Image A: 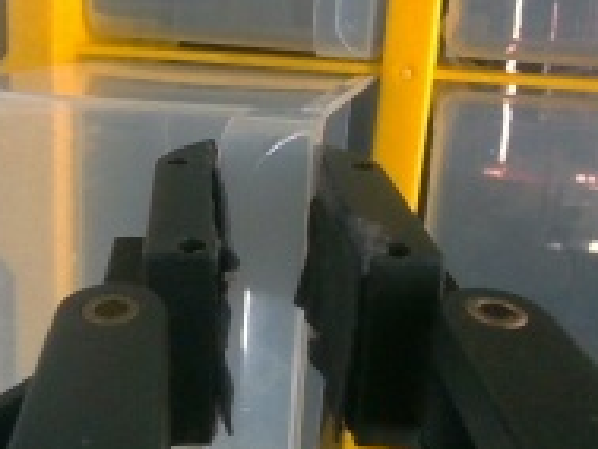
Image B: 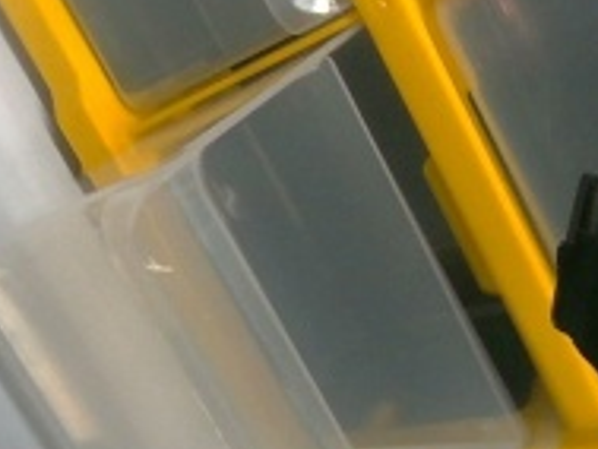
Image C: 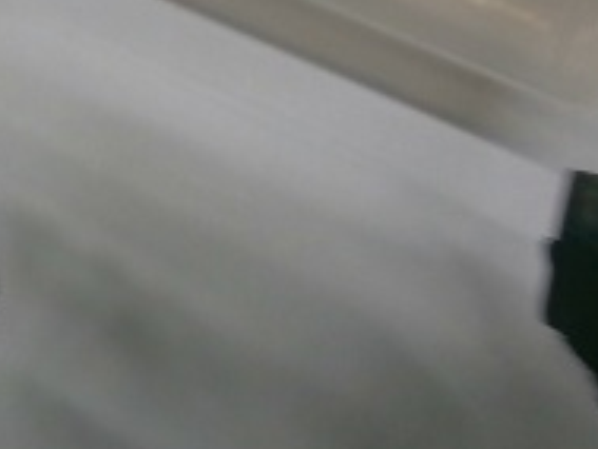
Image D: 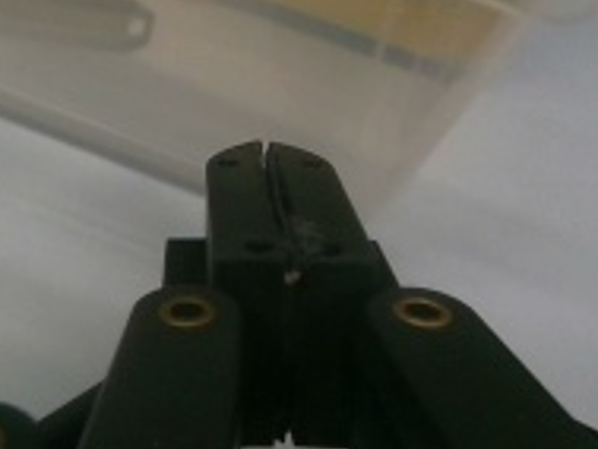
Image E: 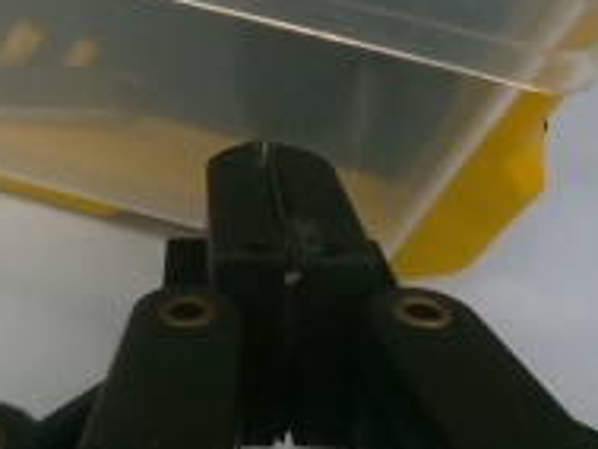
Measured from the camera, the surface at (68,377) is 13.8 cm away.
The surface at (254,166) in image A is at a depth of 8.6 cm.
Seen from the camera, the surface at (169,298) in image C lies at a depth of 11.8 cm.
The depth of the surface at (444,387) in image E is 6.5 cm.
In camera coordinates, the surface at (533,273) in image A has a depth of 17.6 cm.
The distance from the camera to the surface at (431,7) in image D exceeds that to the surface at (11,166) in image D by 2.4 cm.
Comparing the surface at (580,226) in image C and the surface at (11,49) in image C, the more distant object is the surface at (11,49) in image C.
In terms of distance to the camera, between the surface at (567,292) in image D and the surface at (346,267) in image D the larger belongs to the surface at (567,292) in image D.
